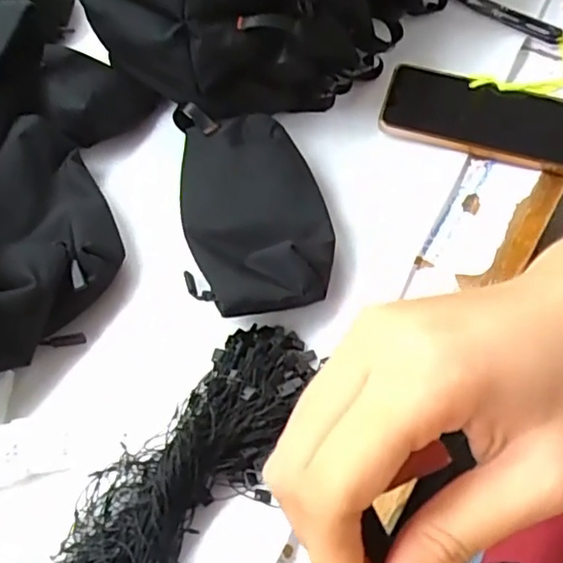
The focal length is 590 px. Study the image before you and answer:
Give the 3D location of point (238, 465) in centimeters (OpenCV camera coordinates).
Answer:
(-2.6, 11.2, 35.7)

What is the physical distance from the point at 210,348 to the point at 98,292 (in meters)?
0.09

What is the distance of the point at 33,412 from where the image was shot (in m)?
0.39

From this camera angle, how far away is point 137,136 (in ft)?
1.70

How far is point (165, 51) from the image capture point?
1.491 feet

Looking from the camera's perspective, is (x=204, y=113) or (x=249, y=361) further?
(x=204, y=113)

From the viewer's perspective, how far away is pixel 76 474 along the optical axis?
0.36 metres

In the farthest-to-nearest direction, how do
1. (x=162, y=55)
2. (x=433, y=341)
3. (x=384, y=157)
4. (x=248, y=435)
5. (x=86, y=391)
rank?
1. (x=384, y=157)
2. (x=162, y=55)
3. (x=86, y=391)
4. (x=248, y=435)
5. (x=433, y=341)

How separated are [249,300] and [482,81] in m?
0.29

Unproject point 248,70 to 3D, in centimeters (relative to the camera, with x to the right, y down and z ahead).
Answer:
(-2.6, -16.6, 46.4)

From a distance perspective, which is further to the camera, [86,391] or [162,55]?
[162,55]

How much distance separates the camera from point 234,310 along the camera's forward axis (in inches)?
15.33

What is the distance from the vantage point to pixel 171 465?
339 mm

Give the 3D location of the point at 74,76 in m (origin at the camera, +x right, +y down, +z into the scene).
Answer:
(-0.179, -0.177, 0.511)

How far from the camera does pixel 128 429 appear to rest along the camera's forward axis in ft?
1.25

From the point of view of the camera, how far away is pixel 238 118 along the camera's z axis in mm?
478

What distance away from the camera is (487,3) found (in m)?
0.58

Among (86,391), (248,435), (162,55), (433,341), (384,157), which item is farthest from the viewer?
(384,157)

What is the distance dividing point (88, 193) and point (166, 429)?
204 millimetres

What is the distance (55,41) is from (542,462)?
54.8 cm

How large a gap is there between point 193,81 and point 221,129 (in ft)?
0.14

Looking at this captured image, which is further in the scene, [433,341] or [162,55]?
[162,55]

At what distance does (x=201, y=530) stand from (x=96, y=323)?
164 millimetres
